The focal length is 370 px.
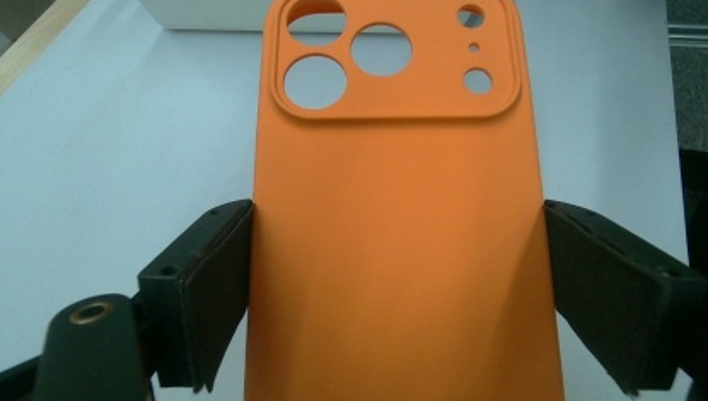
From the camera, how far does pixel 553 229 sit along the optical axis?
82mm

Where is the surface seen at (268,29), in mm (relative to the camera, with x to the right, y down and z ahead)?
(-22, -43, 93)

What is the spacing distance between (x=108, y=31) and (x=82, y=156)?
0.148 metres

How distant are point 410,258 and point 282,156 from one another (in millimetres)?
38

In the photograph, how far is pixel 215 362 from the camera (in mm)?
68

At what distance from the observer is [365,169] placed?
0.280 feet

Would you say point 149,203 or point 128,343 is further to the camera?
point 149,203

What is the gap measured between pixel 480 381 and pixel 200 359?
0.180ft

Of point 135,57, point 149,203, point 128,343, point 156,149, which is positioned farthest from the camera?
point 135,57

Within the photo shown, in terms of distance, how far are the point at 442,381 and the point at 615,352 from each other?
0.032 metres

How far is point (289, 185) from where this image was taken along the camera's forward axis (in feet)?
0.280

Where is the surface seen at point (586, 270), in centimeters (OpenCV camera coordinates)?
(4.5, 1.4, 7.2)

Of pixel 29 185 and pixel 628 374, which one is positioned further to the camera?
pixel 29 185

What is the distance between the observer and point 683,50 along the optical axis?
955 millimetres

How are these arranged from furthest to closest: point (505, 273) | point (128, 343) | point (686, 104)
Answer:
point (686, 104) > point (505, 273) > point (128, 343)

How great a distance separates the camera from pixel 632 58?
0.710 ft

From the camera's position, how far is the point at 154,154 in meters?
0.254

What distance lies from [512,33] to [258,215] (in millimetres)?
76

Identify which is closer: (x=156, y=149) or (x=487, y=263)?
(x=487, y=263)

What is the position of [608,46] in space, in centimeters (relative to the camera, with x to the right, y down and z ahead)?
(15.6, -9.4, 22.3)

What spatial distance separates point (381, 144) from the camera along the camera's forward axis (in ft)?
0.283

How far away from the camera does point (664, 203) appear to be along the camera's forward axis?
0.572ft

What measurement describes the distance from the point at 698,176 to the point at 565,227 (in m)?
0.375
